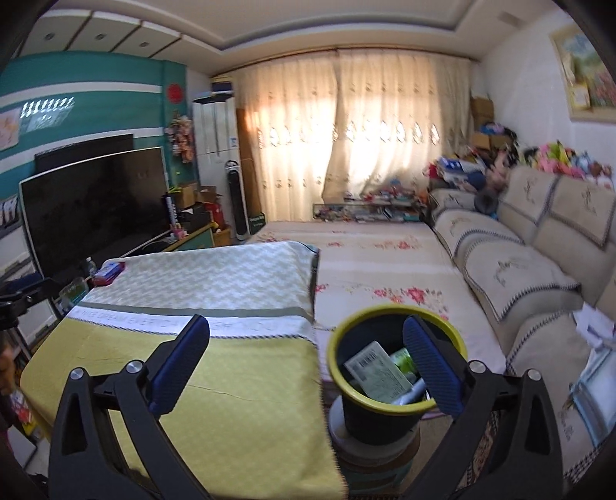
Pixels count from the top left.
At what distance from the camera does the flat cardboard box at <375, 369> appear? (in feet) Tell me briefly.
Roughly 1.2ft from the viewpoint.
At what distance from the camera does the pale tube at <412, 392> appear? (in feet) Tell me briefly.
Roughly 1.1ft from the viewpoint.
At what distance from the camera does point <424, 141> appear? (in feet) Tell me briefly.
Roughly 7.6ft from the viewpoint.
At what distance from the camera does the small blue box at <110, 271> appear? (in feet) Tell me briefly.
Roughly 1.6ft from the viewpoint.
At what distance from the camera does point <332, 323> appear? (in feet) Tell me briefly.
Roughly 3.5ft from the viewpoint.
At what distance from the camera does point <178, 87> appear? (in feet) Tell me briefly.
Roughly 6.4ft from the viewpoint.
